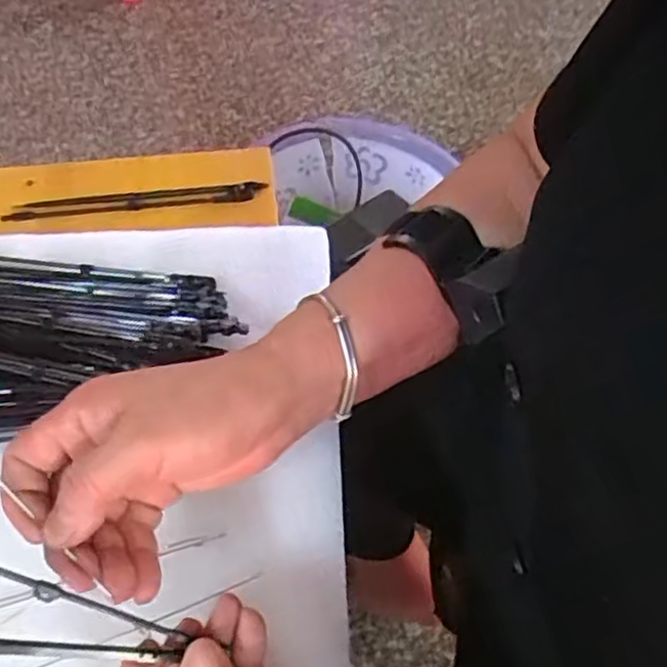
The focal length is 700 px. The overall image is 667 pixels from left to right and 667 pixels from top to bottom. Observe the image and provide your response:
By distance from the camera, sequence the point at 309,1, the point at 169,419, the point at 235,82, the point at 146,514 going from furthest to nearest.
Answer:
the point at 309,1 > the point at 235,82 > the point at 146,514 > the point at 169,419

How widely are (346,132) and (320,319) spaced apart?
54.9 cm

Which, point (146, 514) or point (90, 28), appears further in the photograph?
point (90, 28)

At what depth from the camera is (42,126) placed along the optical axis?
129.8 cm

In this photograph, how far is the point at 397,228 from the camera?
36.9 cm

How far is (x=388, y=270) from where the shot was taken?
34.8 cm

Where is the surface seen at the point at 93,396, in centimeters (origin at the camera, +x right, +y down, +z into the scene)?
(-10.3, 2.7, 30.2)

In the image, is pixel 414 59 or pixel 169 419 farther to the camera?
pixel 414 59

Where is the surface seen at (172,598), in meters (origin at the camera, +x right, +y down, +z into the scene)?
(-0.079, 0.130, 0.340)

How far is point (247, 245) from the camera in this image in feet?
1.54

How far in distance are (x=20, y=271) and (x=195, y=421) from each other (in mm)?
230

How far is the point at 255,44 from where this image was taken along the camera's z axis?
1.41 metres

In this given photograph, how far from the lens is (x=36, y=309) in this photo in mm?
416

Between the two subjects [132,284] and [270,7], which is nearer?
[132,284]

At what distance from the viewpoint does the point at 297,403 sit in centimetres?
31.3

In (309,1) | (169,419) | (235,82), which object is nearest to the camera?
(169,419)

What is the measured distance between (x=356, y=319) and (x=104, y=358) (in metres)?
0.15

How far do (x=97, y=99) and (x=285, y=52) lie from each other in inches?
14.60

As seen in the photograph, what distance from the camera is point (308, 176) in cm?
85.4

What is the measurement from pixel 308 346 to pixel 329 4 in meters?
1.36

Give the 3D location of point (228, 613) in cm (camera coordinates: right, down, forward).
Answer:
(-4.7, 12.4, 30.7)

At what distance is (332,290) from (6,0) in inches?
61.51

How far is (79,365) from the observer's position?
1.282ft
